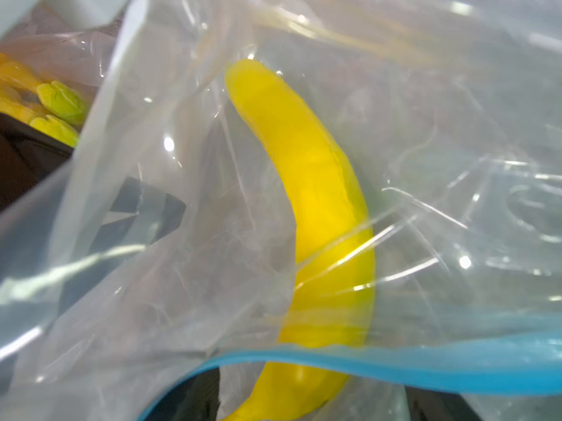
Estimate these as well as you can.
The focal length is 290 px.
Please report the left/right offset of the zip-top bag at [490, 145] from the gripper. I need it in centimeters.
right: 8.7 centimeters

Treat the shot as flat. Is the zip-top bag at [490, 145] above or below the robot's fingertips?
above

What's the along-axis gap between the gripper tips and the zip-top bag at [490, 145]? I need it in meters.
about 0.077 meters

